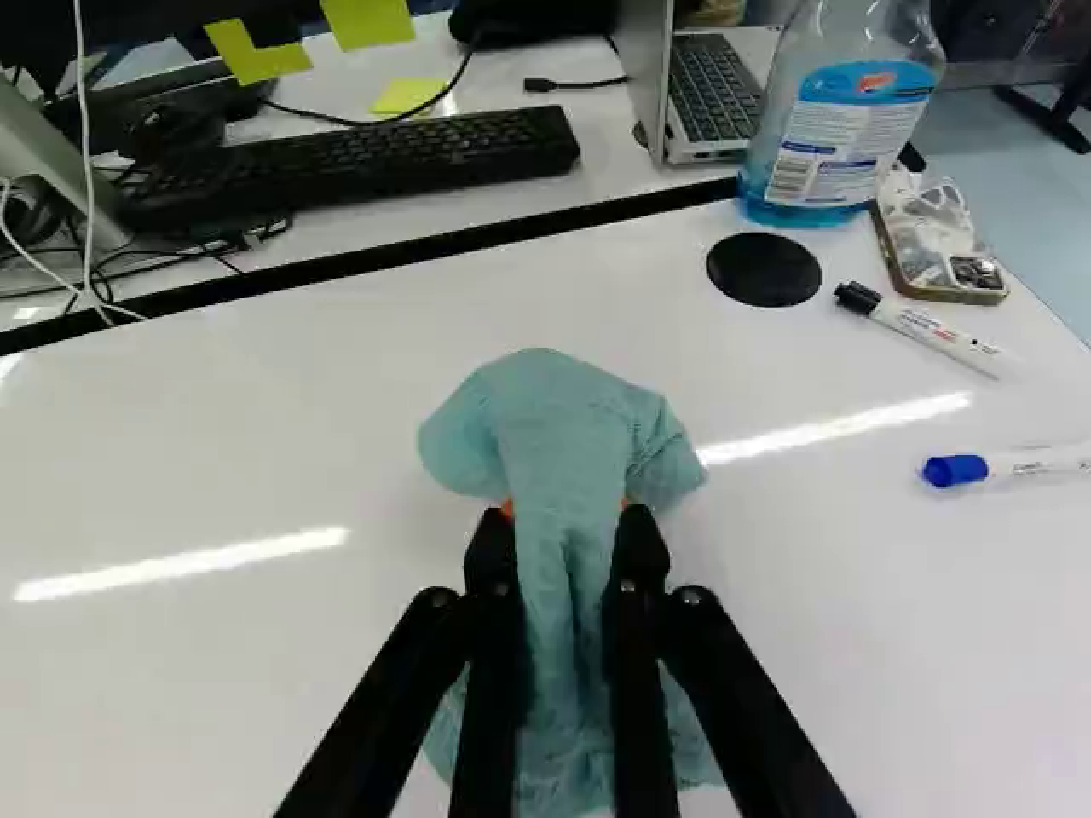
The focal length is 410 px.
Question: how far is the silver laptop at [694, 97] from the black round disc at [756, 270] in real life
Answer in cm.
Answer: 24.6

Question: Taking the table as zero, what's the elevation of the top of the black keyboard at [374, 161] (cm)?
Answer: 3.6

